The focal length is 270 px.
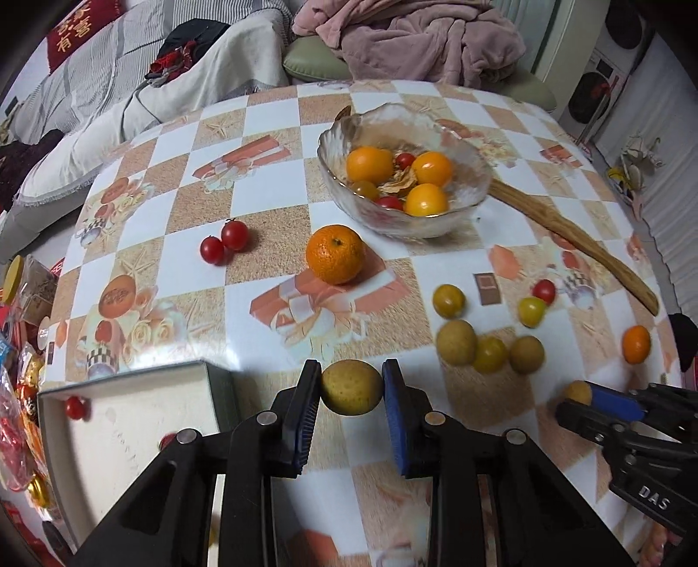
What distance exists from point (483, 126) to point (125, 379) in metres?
0.44

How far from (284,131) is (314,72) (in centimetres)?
56.9

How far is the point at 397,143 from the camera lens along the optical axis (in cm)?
21.7

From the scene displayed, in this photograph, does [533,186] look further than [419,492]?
Yes

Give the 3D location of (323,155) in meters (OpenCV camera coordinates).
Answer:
(-0.019, -0.097, 0.166)

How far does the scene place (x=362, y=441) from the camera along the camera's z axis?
139mm

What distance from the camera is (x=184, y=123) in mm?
250

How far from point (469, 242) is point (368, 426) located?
0.499 feet

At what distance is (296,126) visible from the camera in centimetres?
24.8

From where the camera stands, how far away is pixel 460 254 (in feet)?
0.62

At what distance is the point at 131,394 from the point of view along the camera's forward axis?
0.444ft

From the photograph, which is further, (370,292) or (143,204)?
(143,204)

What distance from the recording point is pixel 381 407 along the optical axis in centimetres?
14.8

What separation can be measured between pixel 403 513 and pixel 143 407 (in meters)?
0.18

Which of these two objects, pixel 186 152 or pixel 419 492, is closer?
pixel 419 492

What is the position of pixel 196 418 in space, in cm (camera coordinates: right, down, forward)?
(-9.7, 7.6, 13.6)

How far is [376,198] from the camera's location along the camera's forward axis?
0.18 metres
